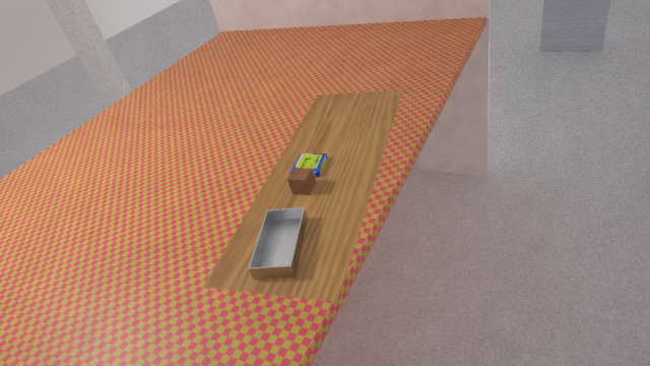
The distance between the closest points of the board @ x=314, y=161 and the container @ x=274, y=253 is 12.8 cm.
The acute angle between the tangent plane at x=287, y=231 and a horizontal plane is 0 deg.
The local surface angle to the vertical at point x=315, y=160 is 89 deg.
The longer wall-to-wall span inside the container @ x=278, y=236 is 14.2 cm.
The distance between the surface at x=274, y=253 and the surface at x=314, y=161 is 26.6 cm.
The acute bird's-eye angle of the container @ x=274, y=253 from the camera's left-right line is 83 deg.
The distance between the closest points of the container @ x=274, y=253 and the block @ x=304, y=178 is 6.8 cm.
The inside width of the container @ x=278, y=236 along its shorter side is 7.2 cm.
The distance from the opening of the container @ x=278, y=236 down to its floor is 2.6 cm.
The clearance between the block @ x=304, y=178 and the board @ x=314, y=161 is 1.7 cm.
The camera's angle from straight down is 54 deg.
